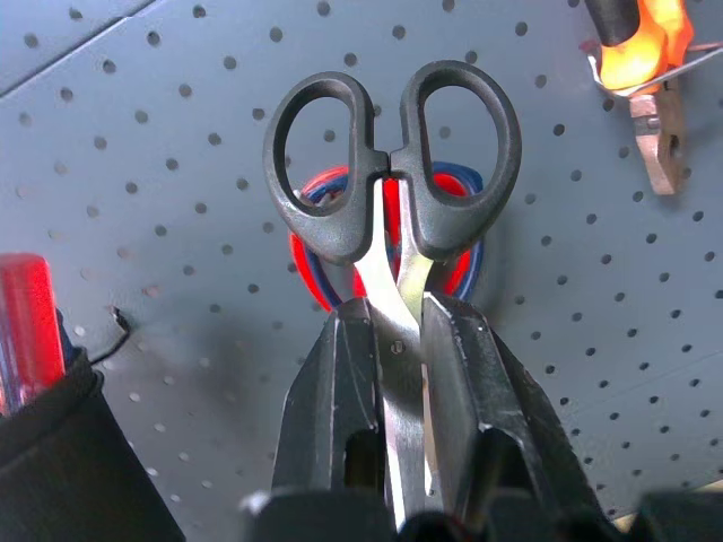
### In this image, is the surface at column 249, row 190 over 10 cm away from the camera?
yes

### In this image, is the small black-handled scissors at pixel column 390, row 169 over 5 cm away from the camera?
yes

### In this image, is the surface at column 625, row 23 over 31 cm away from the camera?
no

